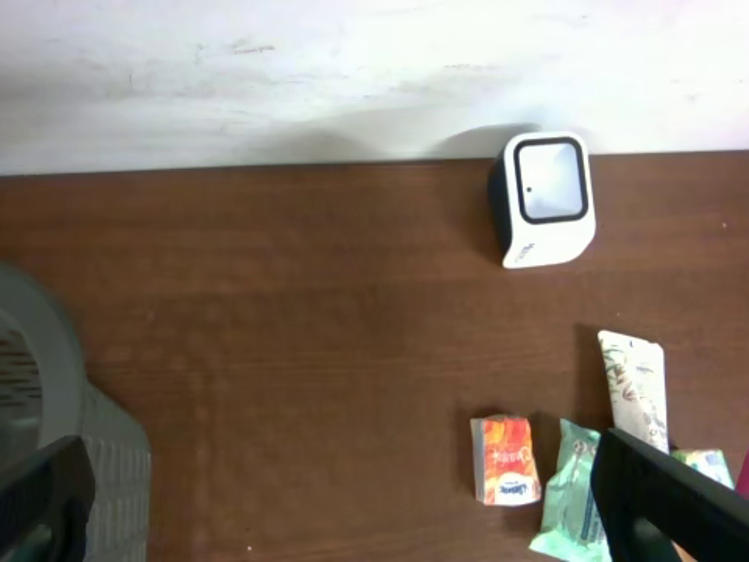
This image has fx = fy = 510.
Q: Camera-to-packet at (x=506, y=476) range?
(a) 154.2cm
(b) 84.1cm
(c) 282.5cm
(d) 45.9cm
A: d
Q: I need the width of the packet at (x=506, y=476).
(a) 5.4cm
(b) 2.5cm
A: a
Q: Tell me how long the packet at (x=506, y=476) is, end to end.
(a) 5.6cm
(b) 7.8cm
A: b
